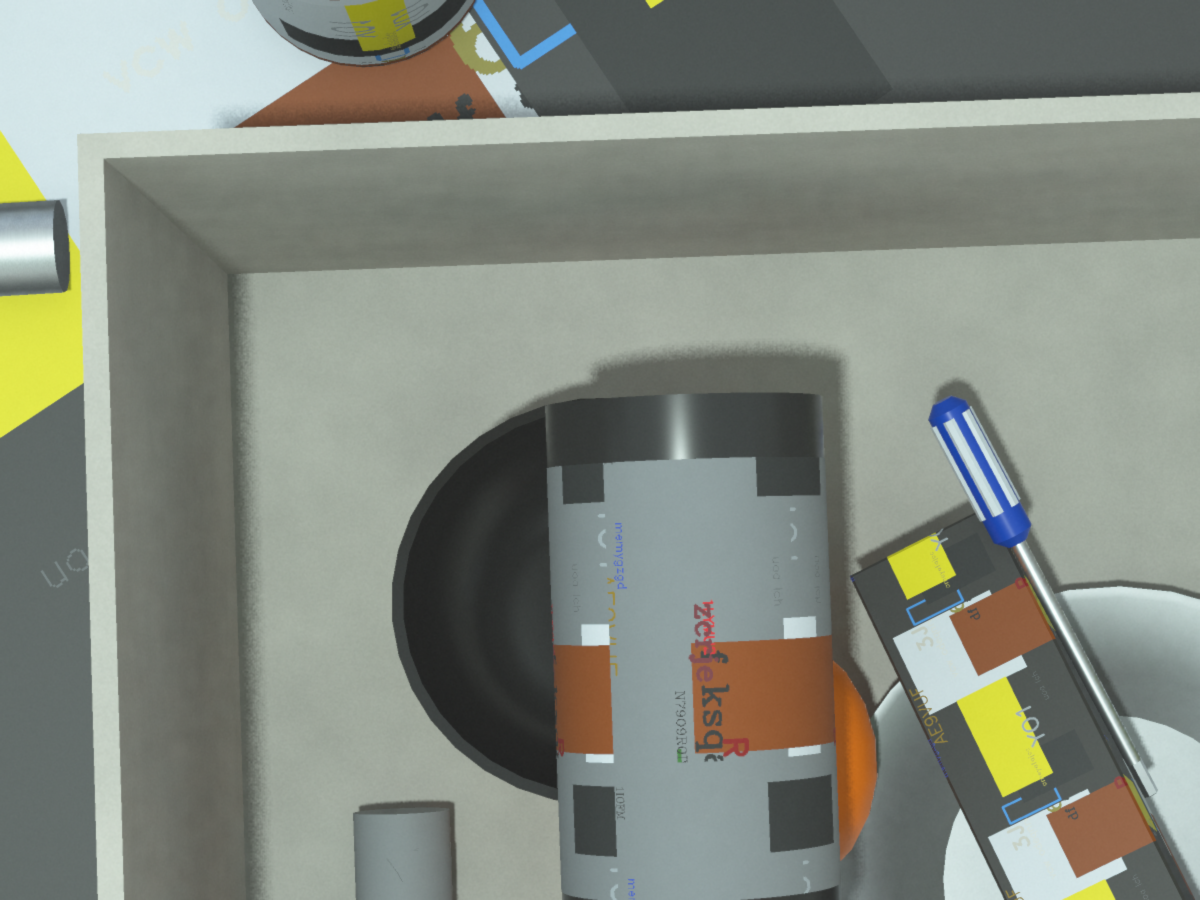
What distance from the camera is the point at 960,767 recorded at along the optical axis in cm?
79.0

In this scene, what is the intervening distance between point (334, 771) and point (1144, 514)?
0.246 meters

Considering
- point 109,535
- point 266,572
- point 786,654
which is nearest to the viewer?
point 109,535

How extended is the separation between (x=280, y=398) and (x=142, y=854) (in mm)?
223

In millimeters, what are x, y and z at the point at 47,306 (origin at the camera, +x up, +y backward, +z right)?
(42, -868, -162)

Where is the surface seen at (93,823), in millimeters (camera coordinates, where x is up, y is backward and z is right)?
(-108, -859, -147)

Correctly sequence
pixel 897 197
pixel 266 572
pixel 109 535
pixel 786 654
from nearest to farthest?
pixel 109 535 < pixel 786 654 < pixel 897 197 < pixel 266 572

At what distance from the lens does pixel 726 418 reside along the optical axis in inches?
26.94

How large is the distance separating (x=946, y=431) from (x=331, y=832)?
0.708ft

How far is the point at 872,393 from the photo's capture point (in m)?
0.864

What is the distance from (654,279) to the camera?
0.865 metres

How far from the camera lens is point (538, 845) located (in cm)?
85.6

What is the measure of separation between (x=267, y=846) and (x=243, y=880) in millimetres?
12

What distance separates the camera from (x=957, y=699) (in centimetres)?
79.4

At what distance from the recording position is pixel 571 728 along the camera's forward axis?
69.8 centimetres

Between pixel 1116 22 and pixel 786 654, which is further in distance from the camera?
pixel 1116 22

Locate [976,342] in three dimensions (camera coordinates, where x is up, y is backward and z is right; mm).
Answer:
(31, -864, 110)

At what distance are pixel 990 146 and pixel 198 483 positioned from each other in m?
0.236

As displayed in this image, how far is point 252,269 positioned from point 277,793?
5.96 inches

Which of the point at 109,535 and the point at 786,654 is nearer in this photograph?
the point at 109,535

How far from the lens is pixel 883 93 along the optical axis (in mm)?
872

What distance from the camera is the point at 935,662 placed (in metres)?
0.798
